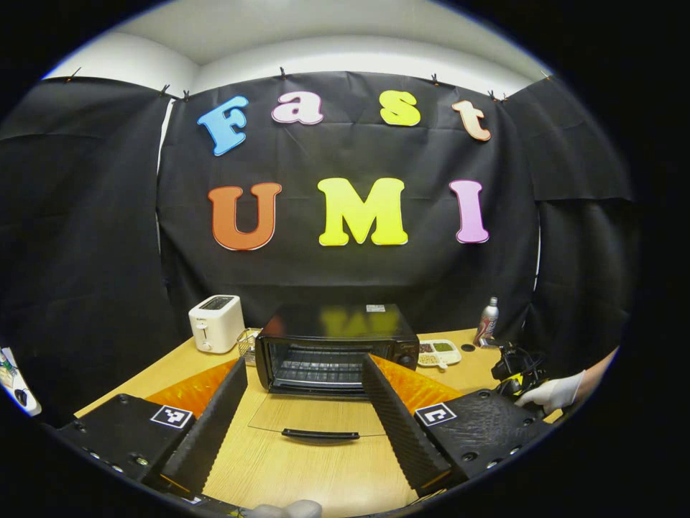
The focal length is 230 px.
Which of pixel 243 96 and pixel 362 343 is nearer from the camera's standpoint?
pixel 362 343

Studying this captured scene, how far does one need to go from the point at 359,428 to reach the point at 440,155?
3.392 ft

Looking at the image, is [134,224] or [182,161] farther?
[182,161]

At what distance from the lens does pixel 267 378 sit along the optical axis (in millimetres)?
405

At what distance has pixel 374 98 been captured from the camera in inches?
30.87

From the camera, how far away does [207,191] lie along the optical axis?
0.77 metres

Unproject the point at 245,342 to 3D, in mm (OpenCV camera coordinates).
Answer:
(-264, 261, 543)

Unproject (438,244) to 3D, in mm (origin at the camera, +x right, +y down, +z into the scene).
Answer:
(349, -60, 806)

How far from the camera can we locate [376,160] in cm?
82.3

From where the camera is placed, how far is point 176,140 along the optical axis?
0.67 m

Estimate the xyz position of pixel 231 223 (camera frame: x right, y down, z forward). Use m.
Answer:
(-0.427, -0.158, 0.783)

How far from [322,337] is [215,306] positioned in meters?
0.38

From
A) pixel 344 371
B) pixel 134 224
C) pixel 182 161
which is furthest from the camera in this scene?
pixel 182 161

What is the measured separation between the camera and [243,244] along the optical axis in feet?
2.60

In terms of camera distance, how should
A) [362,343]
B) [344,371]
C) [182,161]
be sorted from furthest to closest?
[182,161] > [344,371] > [362,343]

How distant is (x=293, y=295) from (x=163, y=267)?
0.56 m

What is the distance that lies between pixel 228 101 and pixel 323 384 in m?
1.28

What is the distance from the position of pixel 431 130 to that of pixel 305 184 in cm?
62.6

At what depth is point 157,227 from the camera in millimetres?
674

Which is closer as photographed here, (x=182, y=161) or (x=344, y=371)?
(x=344, y=371)

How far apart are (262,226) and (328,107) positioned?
0.65 m

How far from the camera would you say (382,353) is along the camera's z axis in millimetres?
426

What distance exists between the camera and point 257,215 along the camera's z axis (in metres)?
0.80
